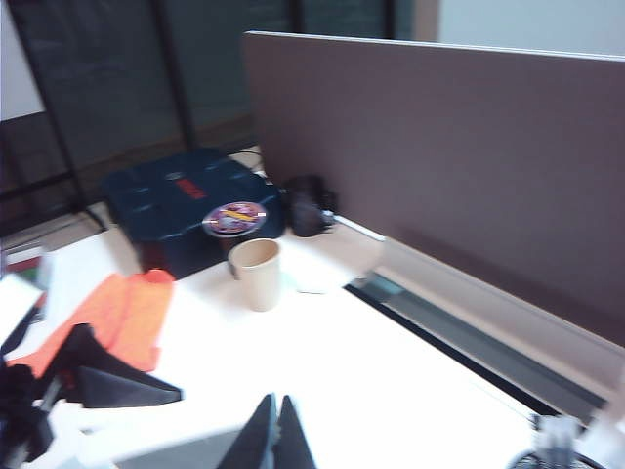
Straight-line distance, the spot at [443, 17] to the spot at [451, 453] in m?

1.79 m.

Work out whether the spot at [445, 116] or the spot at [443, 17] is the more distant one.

The spot at [443, 17].

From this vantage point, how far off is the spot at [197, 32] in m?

2.80 m.

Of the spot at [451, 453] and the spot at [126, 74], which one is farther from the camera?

The spot at [126, 74].

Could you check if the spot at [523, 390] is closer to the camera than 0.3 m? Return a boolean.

False

